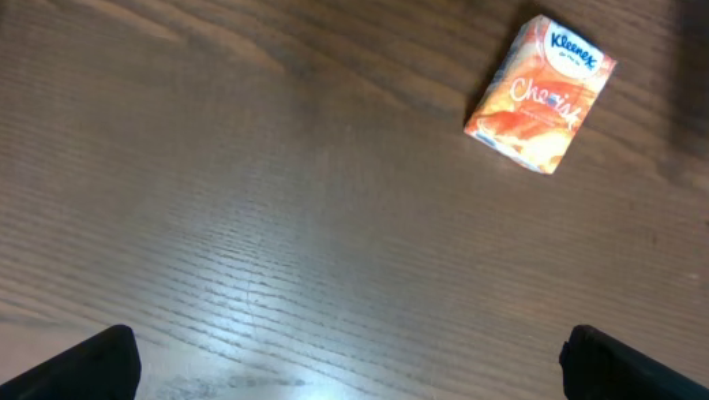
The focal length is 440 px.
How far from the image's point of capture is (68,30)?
244mm

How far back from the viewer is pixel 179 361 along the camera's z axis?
0.270 m

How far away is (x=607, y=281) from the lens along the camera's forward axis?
293 millimetres

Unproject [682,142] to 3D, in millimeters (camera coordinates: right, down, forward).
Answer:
(213, -37, 288)

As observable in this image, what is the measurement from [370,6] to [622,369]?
23.5 centimetres

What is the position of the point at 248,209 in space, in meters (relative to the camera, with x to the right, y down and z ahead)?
(-0.063, 0.006, 0.264)

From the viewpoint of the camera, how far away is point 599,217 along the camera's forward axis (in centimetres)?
28.7

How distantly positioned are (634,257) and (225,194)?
0.872ft

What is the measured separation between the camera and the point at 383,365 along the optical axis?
28.3cm

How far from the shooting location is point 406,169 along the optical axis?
0.890 feet

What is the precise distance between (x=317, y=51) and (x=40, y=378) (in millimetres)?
222

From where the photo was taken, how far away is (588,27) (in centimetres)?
27.3

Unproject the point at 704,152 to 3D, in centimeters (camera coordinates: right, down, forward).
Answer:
(22.8, -3.1, 29.0)

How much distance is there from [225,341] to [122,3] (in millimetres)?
207

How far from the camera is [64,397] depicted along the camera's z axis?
75 millimetres

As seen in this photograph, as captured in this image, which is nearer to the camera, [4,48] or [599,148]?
[4,48]

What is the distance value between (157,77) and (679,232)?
1.129 feet

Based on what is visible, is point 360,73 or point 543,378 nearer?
point 360,73

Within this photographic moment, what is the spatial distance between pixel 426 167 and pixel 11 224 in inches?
9.70

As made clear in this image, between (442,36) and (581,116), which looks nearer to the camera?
(581,116)

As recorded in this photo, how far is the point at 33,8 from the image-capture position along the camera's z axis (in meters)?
0.241
